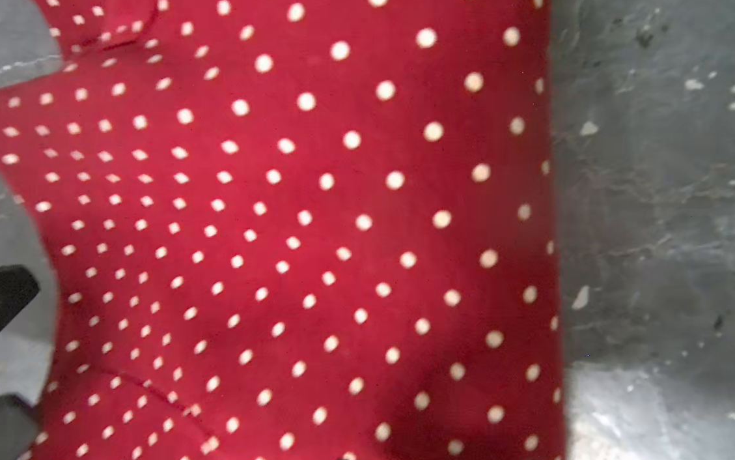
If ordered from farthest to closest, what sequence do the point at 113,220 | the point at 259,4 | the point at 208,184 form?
the point at 113,220 → the point at 208,184 → the point at 259,4

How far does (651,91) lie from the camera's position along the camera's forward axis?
103 mm

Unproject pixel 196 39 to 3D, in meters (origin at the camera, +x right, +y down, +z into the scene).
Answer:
(-0.048, -0.052, 0.139)

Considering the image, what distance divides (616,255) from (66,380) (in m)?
0.21

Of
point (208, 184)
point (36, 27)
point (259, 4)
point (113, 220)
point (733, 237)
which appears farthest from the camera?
point (36, 27)

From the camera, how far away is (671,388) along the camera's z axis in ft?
0.35

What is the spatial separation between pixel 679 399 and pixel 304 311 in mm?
110

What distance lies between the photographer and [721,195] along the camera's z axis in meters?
0.10

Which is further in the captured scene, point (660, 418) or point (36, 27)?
point (36, 27)

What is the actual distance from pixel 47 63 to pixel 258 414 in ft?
0.59

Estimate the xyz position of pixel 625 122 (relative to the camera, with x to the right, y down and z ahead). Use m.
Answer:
(0.069, -0.027, 0.107)

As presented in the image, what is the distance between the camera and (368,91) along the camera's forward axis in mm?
110

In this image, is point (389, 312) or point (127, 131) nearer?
point (389, 312)

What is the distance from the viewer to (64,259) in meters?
0.20

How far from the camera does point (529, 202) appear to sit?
4.15 inches

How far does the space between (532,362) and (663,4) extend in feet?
0.30

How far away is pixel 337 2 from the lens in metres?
0.11

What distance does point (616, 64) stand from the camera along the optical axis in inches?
4.18

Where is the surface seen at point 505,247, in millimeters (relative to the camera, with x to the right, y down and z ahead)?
(35, 4, 107)

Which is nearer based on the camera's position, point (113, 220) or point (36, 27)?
point (113, 220)

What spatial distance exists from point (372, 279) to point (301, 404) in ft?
0.14

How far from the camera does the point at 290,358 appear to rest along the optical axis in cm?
14.1
